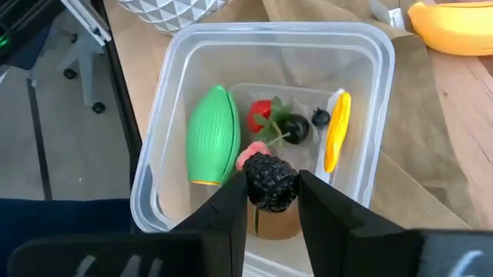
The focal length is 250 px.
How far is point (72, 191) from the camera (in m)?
1.464
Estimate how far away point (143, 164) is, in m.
0.198
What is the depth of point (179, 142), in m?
0.217
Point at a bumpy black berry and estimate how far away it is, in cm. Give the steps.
Position in the image: (271, 174)
Endpoints: (261, 209), (276, 158)
Size in the image = √((276 - 261)² + (209 - 158)²) = 53 px
Physical size ≈ 2.3 cm
Depth = focal length · physical size / size in the image = 250 · 2.3 / 53 = 10.8 cm
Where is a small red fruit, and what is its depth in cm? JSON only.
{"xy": [260, 108], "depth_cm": 21.0}
